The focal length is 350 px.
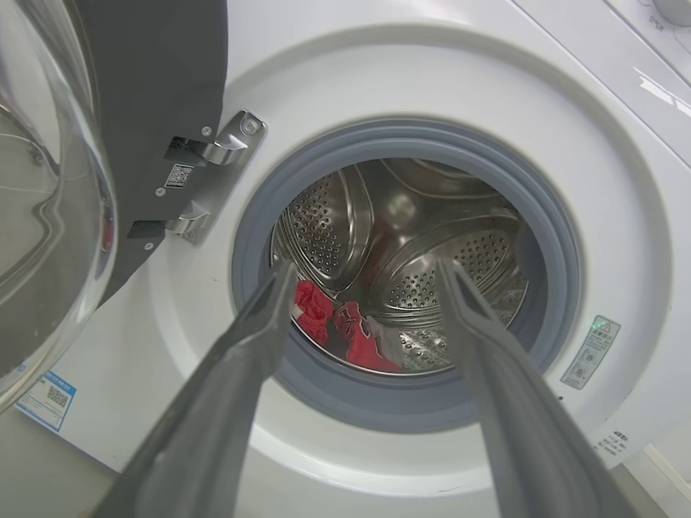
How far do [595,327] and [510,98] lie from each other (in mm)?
235

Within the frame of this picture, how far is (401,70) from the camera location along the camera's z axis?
11.03 inches

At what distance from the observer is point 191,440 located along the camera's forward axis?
6.3 centimetres

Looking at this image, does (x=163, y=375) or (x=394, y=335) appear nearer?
(x=163, y=375)

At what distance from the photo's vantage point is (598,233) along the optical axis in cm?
29.6

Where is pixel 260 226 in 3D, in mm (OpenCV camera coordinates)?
(-83, -31, 353)

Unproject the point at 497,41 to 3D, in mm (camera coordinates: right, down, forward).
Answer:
(111, -160, 247)

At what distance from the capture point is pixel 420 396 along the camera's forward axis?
0.437m

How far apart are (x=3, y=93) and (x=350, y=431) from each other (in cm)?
42.4

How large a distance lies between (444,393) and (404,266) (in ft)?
1.214

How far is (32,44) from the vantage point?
15.5 cm

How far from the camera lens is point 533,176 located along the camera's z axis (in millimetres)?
291

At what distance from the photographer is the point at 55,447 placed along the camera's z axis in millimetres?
516

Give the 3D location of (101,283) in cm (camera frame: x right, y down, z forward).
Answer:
(-11.6, 1.1, 17.6)

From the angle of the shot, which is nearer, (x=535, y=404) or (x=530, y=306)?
(x=535, y=404)

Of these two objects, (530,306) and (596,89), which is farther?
(530,306)

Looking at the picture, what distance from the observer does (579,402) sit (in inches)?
14.25

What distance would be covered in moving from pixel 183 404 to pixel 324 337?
20.07 inches

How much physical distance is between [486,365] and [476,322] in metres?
0.012

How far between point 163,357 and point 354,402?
0.221m

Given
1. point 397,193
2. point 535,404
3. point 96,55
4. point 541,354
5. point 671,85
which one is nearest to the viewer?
point 535,404

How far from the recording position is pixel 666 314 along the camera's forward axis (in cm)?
29.3

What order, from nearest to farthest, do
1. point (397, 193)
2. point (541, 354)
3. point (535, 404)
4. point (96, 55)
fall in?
point (535, 404) → point (96, 55) → point (541, 354) → point (397, 193)
